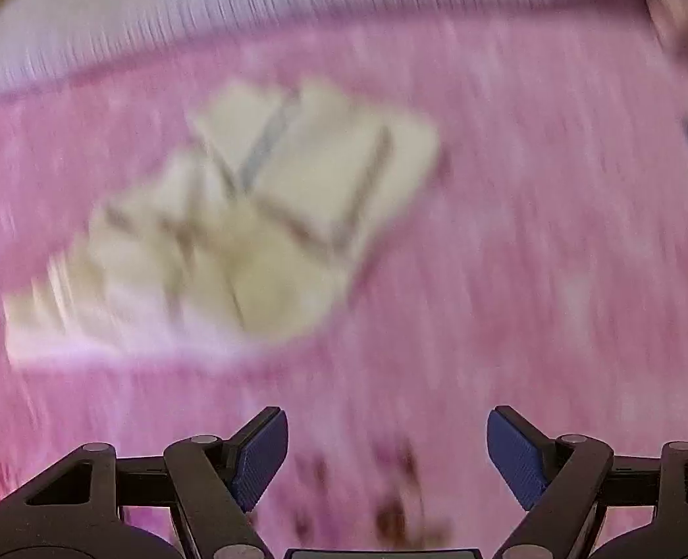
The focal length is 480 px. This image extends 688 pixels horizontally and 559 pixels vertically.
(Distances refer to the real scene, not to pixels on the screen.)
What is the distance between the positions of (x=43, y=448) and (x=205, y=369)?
22.5 cm

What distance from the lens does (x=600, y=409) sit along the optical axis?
340 mm

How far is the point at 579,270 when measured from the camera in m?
0.40

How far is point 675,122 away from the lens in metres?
0.44

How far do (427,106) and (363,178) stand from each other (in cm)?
12.1

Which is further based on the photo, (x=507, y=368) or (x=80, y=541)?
(x=507, y=368)

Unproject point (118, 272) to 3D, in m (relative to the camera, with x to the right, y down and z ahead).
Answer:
(-0.256, -0.010, 0.512)

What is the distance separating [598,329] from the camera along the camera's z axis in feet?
1.21

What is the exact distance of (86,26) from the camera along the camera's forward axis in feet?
2.29

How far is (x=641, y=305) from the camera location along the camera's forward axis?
368mm

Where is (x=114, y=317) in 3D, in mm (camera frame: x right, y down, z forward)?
(-248, 39, 483)

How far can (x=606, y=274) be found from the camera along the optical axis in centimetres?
39.0

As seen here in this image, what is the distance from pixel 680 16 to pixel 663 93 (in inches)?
5.06

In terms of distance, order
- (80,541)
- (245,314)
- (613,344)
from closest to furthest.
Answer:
(80,541)
(613,344)
(245,314)

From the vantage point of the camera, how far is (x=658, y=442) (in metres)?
0.31

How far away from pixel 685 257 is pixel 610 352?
0.13 metres

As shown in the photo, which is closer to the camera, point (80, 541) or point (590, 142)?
point (80, 541)

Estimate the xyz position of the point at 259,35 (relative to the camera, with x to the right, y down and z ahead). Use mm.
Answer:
(-132, -370, 664)

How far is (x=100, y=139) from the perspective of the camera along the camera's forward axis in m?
0.65

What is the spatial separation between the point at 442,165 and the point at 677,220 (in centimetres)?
24.9

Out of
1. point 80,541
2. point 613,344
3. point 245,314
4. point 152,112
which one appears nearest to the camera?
point 80,541

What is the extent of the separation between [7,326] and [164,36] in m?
0.51

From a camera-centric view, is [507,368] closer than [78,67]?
Yes
